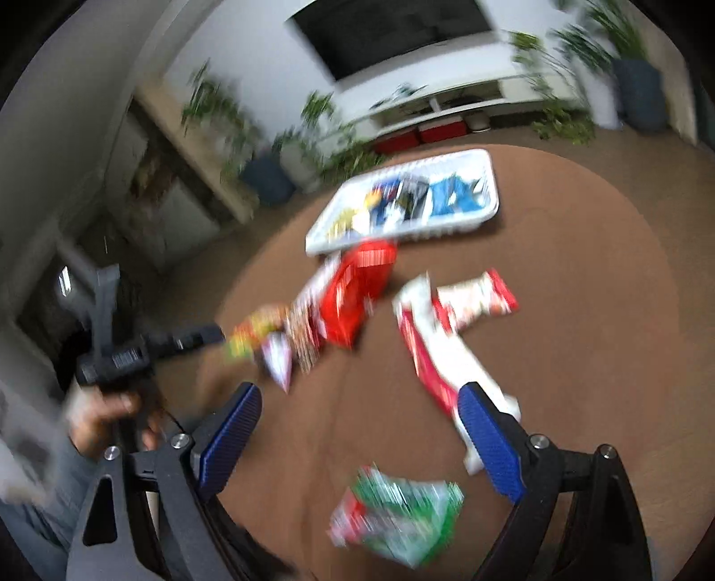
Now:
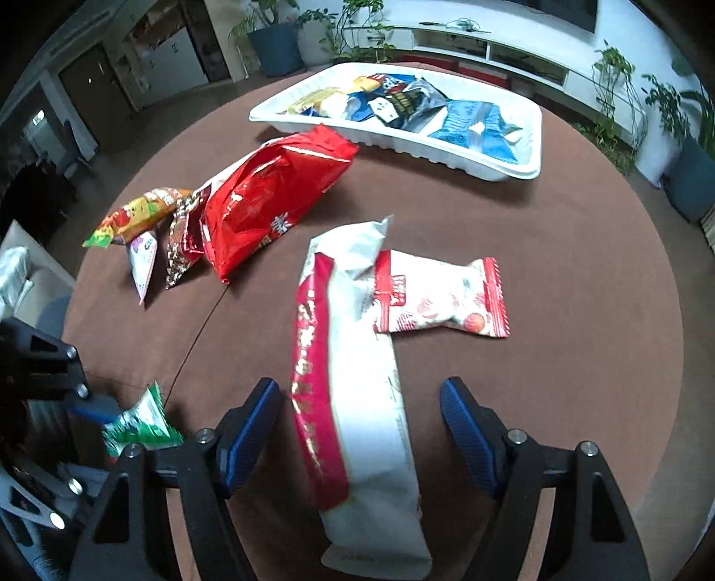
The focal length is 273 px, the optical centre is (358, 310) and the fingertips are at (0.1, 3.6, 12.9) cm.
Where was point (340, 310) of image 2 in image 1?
[425, 332]
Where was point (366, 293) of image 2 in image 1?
[434, 319]
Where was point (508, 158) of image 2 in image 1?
[478, 209]
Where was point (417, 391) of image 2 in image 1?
[485, 356]
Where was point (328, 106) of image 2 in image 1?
[357, 225]
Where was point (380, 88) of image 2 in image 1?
[383, 199]
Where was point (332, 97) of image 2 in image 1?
[356, 217]
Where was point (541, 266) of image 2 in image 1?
[525, 261]
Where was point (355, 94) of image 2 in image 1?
[373, 210]
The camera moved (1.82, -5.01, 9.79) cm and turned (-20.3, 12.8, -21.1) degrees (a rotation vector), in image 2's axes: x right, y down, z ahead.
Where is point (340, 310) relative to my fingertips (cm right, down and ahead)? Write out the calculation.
Match in image 1: (425, 332)
Lens distortion: small
With the camera's turn undone = (425, 332) rotated by (20.3, -12.8, 21.1) degrees = (370, 248)
Shift in y = 248 − 310 = -62 px
Pixels from centre = 248 − 310 = -62 px
Depth = (focal length × move down − pixels from centre × move ahead) / shift = (273 × (-5.01) − (-62) × 9.79) / (-62) = (-1367.73 − (-606.98)) / (-62) = -760.75 / (-62) = 12.3 cm
Right of the camera = (x − centre x) × depth / focal length = (340 − 358) × 12.3 / 273 = -0.8 cm
Down from the camera = (y − centre y) × depth / focal length = (310 − 310) × 12.3 / 273 = 0.0 cm
From the fingertips = (right, down, depth) − fingertips = (-0.8, 0.0, 12.3) − (0.1, 3.6, 12.9) = (-0.9, -3.6, -0.6) cm
Is that point where the fingertips would close? no
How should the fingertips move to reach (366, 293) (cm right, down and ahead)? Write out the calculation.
Match in image 1: (434, 319)
Lens distortion: small
With the camera's turn undone = (434, 319) rotated by (20.3, -12.8, 21.1) degrees = (383, 239)
Shift in y = 239 − 293 = -54 px
Pixels from centre = 239 − 310 = -71 px
Depth = (focal length × move down − pixels from centre × move ahead) / shift = (273 × (-5.01) − (-71) × 9.79) / (-54) = (-1367.73 − (-695.09)) / (-54) = -672.64 / (-54) = 12.5 cm
Right of the camera = (x − centre x) × depth / focal length = (366 − 358) × 12.5 / 273 = 0.4 cm
Down from the camera = (y − centre y) × depth / focal length = (293 − 310) × 12.5 / 273 = -0.8 cm
From the fingertips = (right, down, depth) − fingertips = (0.4, -0.8, 12.5) − (0.1, 3.6, 12.9) = (0.3, -4.4, -0.4) cm
Is that point where the fingertips would close? no
